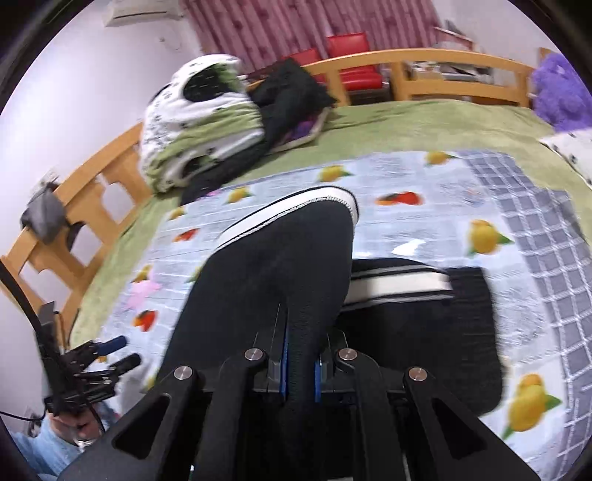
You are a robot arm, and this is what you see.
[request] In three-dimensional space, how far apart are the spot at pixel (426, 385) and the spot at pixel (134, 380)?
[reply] It's about 437 mm.
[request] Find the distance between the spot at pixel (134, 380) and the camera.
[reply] The spot at pixel (134, 380) sits about 277 mm away.
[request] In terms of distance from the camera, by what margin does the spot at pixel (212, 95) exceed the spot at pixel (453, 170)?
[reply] That's about 200 mm.
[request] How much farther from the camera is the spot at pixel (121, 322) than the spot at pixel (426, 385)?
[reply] The gap is 335 mm.
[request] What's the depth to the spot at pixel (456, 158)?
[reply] It's 377 mm away.
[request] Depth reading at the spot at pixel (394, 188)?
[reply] Depth: 391 mm.
